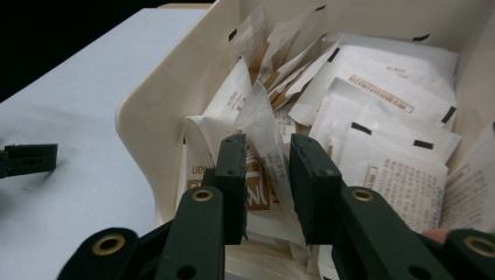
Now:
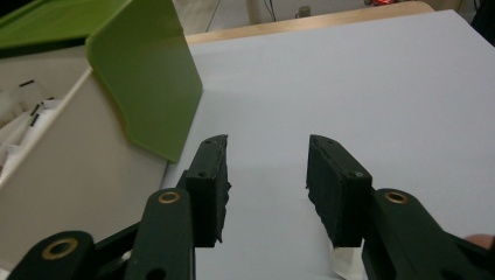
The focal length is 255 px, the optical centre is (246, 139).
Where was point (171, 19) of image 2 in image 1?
out of view
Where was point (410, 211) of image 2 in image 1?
on the gripper
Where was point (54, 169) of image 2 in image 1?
out of view
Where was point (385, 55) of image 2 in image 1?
out of view
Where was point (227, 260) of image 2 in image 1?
out of view
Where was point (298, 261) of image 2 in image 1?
out of view
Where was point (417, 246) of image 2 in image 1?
on the gripper
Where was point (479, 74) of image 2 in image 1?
out of view
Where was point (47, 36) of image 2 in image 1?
out of view
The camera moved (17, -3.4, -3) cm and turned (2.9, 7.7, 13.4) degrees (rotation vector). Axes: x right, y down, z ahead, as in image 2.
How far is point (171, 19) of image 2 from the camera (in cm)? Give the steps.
Same point in image 1: out of view, so can't triangulate
Depth ≈ 24.2 cm
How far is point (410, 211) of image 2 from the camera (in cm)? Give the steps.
Same point in image 1: it moves with the camera, so can't triangulate
Depth ≈ 6.3 cm
